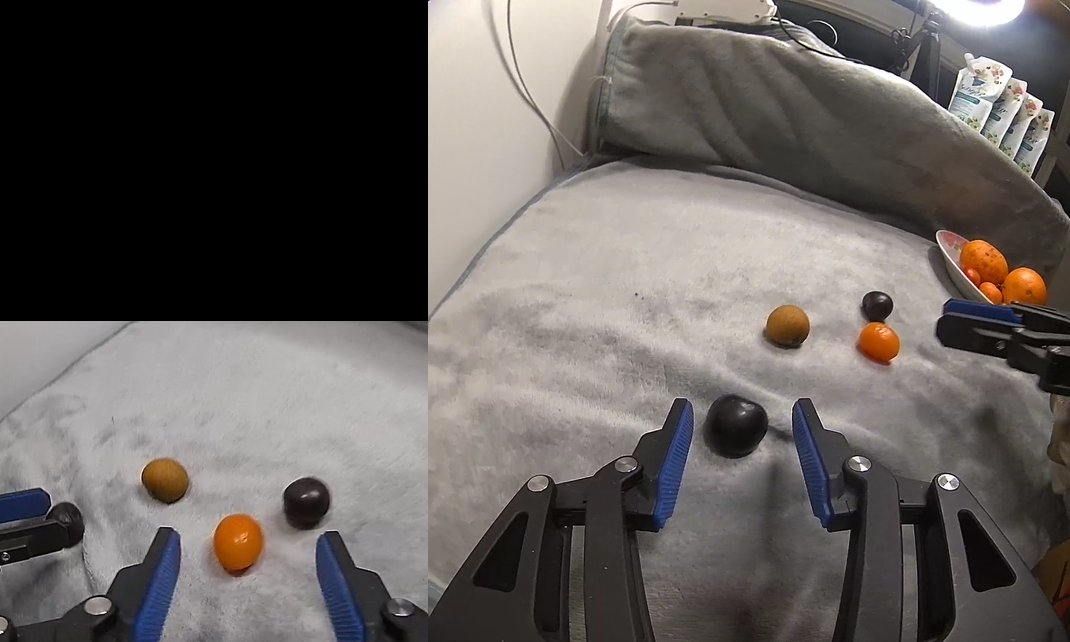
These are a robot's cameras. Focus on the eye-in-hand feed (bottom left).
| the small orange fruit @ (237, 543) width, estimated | 3 centimetres |
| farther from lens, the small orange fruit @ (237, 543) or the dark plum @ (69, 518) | the dark plum |
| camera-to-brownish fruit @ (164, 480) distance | 20 centimetres |
